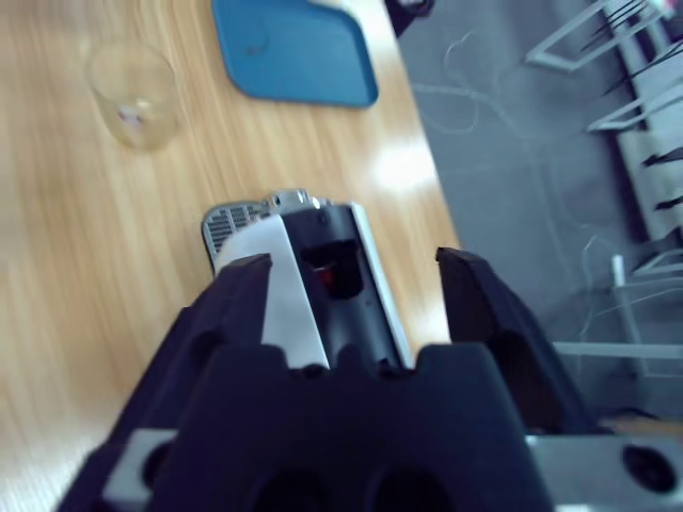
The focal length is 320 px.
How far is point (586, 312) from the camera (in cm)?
217.2
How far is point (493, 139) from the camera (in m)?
1.968
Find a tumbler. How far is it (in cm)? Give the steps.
Location: (132, 95)
Opposite edges: (119, 42), (154, 149)
Size in pixels = sqrt((154 - 119)^2 + (149 - 42)^2) = 113 px
Real size ≈ 13.0 cm
Distance from the camera = focal length * real size / size in pixels = 320 * 13.0 / 113 = 36.8 cm
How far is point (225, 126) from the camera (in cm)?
39.8
